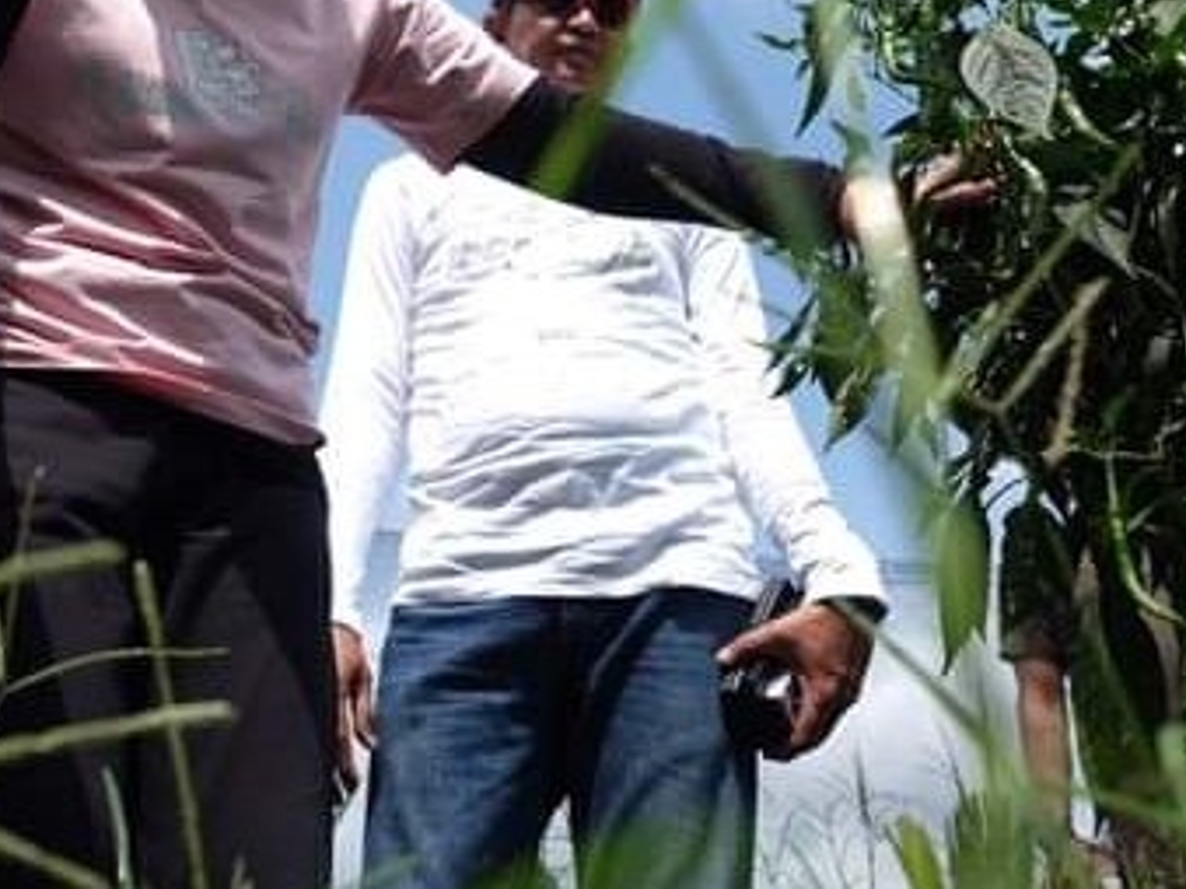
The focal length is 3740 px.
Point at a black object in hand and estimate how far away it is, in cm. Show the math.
Position in the image: (764, 680)
Endpoints: (753, 750), (778, 579)
Span in the image = sqrt((778 - 753)**2 + (750 - 579)**2) = 173 px
Actual span ~ 18.1 cm
Distance = focal length * actual span / span in the image = 3740 * 18.1 / 173 = 391.3 cm
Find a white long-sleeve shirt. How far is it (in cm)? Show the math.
Position in the image: (561, 404)
Endpoints: (344, 299), (876, 565)
Span in the image = sqrt((876 - 344)**2 + (565 - 299)**2) = 595 px
Actual span ~ 65.7 cm
Distance = focal length * actual span / span in the image = 3740 * 65.7 / 595 = 413.0 cm
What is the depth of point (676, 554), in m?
3.96
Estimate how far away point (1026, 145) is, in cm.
226.6
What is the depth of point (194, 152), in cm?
289.5
